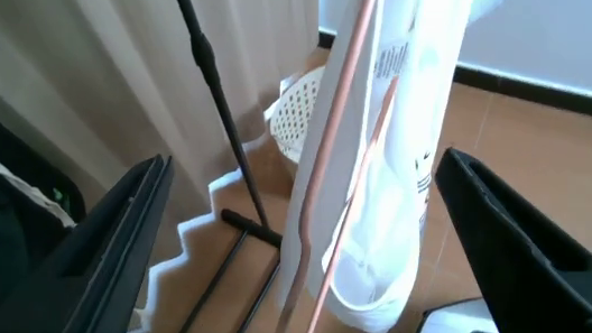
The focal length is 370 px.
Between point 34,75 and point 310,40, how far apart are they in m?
1.180

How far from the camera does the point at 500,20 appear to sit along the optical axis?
1.328 m

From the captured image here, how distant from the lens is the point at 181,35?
2.983 ft

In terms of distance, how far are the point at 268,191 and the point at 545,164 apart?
1.004 metres

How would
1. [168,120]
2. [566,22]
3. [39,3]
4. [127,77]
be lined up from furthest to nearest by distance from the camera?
1. [566,22]
2. [168,120]
3. [127,77]
4. [39,3]

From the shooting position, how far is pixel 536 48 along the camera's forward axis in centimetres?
135.9

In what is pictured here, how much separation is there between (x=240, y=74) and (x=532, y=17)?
1004 millimetres

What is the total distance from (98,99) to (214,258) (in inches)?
27.65

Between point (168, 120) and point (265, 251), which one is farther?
point (265, 251)

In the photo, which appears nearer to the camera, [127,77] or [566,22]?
[127,77]

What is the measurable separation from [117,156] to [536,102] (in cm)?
153.4

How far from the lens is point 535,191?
50.43 inches

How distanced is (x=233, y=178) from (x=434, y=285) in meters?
0.815

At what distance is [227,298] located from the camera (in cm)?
118.2

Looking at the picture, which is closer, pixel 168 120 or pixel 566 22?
pixel 168 120

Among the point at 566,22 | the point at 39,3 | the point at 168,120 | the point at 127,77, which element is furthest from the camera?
the point at 566,22

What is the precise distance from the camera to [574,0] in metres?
1.199

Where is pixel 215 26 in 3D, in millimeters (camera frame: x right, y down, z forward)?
(-222, -388, 1008)

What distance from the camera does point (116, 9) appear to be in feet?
2.375

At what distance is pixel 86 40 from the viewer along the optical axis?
26.16 inches

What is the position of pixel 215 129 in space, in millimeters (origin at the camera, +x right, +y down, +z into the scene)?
(-273, -127, 1234)

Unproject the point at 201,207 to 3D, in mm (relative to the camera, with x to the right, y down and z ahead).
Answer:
(-334, 146, 1266)

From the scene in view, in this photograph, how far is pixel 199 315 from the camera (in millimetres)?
1160
